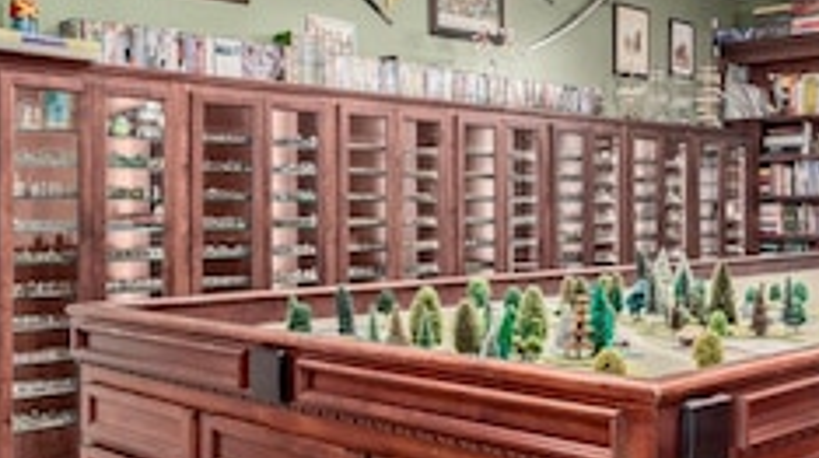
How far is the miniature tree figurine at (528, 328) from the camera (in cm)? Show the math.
Edges: (538, 288), (524, 361)
Physical span: about 15.0 cm
Span in the image = sqrt((538 - 524)^2 + (361 - 288)^2) = 74 px
Focal length: about 1050 px
Depth = focal length * physical span / span in the image = 1050 * 15.0 / 74 = 212.8 cm
